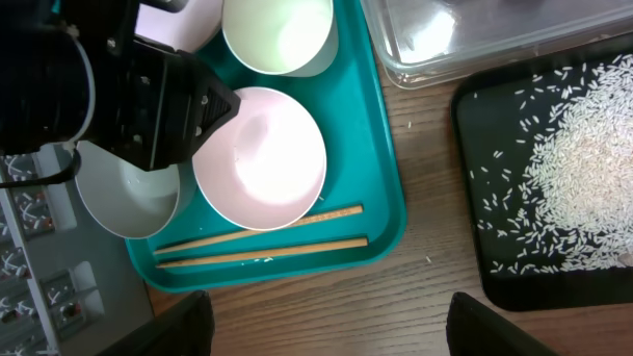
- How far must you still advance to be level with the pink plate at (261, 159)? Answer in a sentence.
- Projected onto the approach axis, the distance from the fingertips to the pink plate at (261, 159) comes to 23.2 cm.
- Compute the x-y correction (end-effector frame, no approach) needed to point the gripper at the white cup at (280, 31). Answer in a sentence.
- To aim the arm at the white cup at (280, 31), jog it 3.5 cm to the left and 7.1 cm up.
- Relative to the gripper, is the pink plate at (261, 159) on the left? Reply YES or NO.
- YES.
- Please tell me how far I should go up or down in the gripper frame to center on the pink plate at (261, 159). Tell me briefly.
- It's 4.0 cm down.
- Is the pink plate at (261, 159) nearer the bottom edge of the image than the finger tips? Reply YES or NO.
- NO.
